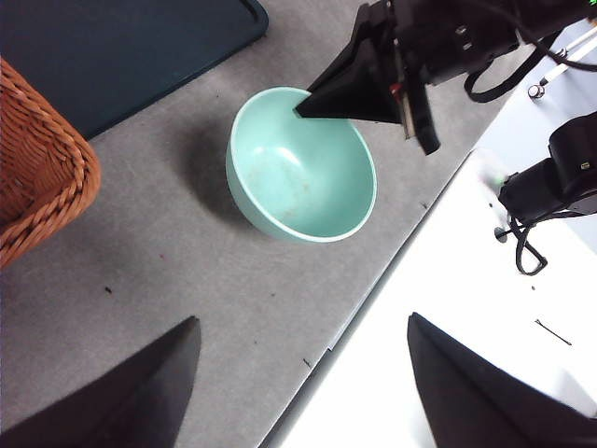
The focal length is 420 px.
In the left-right direction, the bowl located at x=303, y=177 is displaced from the claw by 0.3 centimeters left.
The fingertips would come level with the bowl located at x=303, y=177 after a forward move of 25.9 centimeters.
